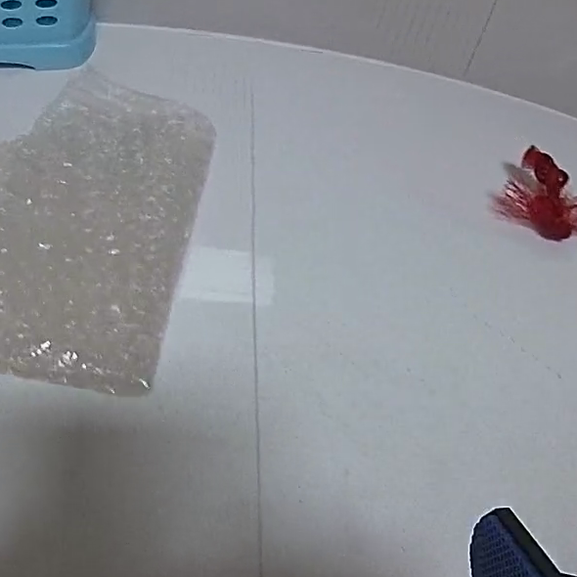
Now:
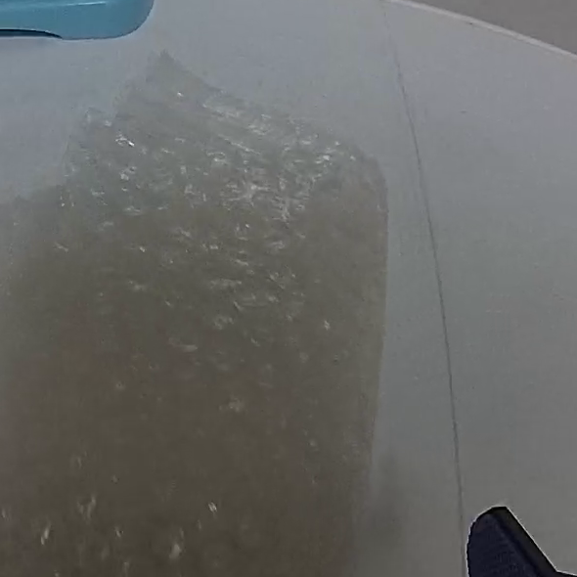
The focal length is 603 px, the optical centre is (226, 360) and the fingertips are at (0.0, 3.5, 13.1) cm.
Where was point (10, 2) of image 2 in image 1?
[3, 45]
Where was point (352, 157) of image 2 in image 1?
[197, 117]
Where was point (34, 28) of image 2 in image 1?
[17, 62]
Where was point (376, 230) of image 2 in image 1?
[205, 152]
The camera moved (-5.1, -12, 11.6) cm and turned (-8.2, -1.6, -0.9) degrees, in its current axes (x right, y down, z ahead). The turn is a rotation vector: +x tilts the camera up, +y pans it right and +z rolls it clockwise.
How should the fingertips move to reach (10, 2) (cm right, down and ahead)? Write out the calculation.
Match in image 1: (3, 45)
Lens distortion: too large to triangulate
Depth ≈ 22.0 cm
Right of the camera ≈ -9.6 cm
Down from the camera ≈ -15.9 cm
From the fingertips = (right, down, depth) − fingertips = (-9.6, -15.9, 22.0) − (0.0, 3.5, 13.1) = (-9.6, -19.4, 8.9) cm
Is that point where the fingertips would close? no
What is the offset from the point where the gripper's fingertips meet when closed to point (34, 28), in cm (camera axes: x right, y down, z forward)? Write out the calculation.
Match in image 1: (17, 62)
Lens distortion: too large to triangulate
Depth ≈ 23.3 cm
Right of the camera ≈ -8.7 cm
Down from the camera ≈ -15.0 cm
From the fingertips = (right, down, depth) − fingertips = (-8.7, -15.0, 23.3) − (0.0, 3.5, 13.1) = (-8.7, -18.5, 10.2) cm
Is that point where the fingertips would close? no
